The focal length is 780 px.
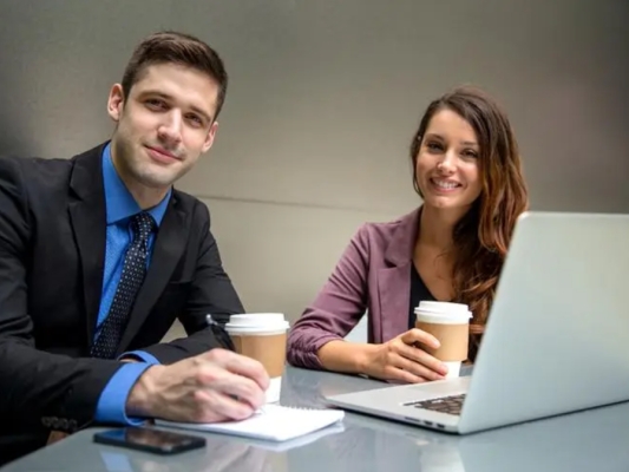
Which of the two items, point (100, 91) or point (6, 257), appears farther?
point (100, 91)

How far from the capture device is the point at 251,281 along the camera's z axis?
2464 millimetres

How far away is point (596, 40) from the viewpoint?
377 centimetres

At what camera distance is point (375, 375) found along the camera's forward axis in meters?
1.39

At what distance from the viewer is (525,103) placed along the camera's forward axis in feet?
11.4

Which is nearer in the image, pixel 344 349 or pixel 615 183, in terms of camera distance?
pixel 344 349

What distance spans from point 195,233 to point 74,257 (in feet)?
1.12

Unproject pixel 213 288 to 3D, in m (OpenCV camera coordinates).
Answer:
(-0.23, 0.12, 1.76)

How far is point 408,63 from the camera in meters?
2.90

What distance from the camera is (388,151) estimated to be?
2.87 meters

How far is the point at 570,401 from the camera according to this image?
1092mm

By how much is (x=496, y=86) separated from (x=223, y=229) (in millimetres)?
1529

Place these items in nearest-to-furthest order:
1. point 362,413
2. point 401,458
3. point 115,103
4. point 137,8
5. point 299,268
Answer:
point 401,458 → point 362,413 → point 115,103 → point 137,8 → point 299,268

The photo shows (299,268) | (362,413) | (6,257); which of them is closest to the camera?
(362,413)

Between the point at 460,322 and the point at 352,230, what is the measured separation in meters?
1.52

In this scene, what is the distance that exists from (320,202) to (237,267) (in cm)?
42

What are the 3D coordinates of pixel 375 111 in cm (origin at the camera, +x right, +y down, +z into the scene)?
(22, -45, 280)

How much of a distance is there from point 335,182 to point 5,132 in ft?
3.93

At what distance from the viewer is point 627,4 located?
12.8 ft

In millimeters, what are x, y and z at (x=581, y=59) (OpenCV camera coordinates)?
(1261, -835, 3720)

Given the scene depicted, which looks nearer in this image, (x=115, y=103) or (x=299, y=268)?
(x=115, y=103)

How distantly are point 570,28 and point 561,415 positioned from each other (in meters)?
2.94

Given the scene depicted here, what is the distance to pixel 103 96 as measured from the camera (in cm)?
200
